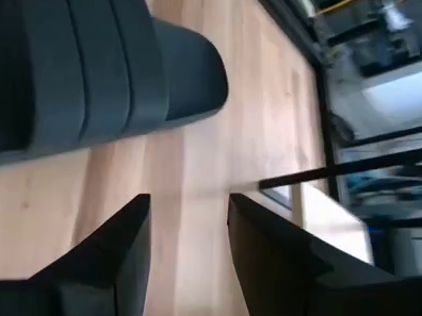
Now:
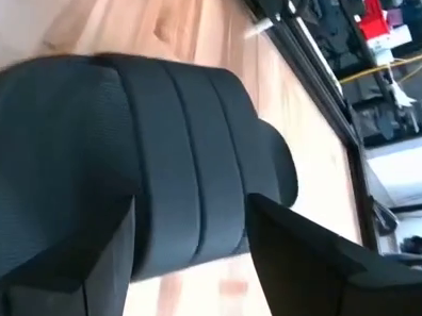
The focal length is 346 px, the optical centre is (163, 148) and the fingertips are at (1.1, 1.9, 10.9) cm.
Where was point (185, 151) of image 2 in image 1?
[68, 42]
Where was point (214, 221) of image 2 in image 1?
[98, 100]
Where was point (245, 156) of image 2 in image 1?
[132, 49]
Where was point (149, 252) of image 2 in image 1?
[38, 123]
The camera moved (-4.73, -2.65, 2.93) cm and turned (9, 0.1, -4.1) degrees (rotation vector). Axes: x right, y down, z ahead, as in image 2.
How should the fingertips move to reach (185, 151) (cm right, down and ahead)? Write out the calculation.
Same point in image 1: (68, 42)
Lens distortion: small
Without the rotation = (68, 42) rotated by (-9, -0.1, 4.1) degrees = (76, 93)
Shift in x = 76 - 185 = -109 px
Pixels from centre = 76 - 163 = -87 px
Depth = (focal length × move right - pixels from centre × move ahead) / shift = (346 × (-4.73) - (-87) × 2.93) / (-109) = (-1636.58 - (-254.91)) / (-109) = -1381.67 / (-109) = 12.7 cm
Right of the camera = (x - centre x) × depth / focal length = (185 - 163) × 12.7 / 346 = 0.8 cm
Down from the camera = (y - centre y) × depth / focal length = (151 - 148) × 12.7 / 346 = 0.1 cm
Offset = (right, down, depth) - fingertips = (0.8, 0.1, 12.7) - (1.1, 1.9, 10.9) = (-0.3, -1.8, 1.8) cm
Between the fingers? no
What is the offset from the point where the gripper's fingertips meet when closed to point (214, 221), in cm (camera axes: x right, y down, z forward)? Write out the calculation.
Same point in image 1: (98, 100)
Lens distortion: small
Without the rotation = (98, 100) rotated by (-9, -0.1, 4.1) degrees = (100, 150)
Shift in x = 100 - 214 = -114 px
Pixels from centre = 100 - 163 = -63 px
Depth = (focal length × move right - pixels from centre × move ahead) / shift = (346 × (-4.73) - (-63) × 2.93) / (-114) = (-1636.58 - (-184.59)) / (-114) = -1451.99 / (-114) = 12.7 cm
Right of the camera = (x - centre x) × depth / focal length = (214 - 163) × 12.7 / 346 = 1.9 cm
Down from the camera = (y - centre y) × depth / focal length = (221 - 148) × 12.7 / 346 = 2.7 cm
Offset = (right, down, depth) - fingertips = (1.9, 2.7, 12.7) - (1.1, 1.9, 10.9) = (0.8, 0.8, 1.8) cm
Between the fingers? maybe
